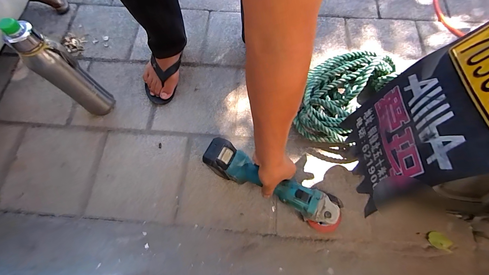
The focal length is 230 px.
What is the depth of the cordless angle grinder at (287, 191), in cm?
57.5
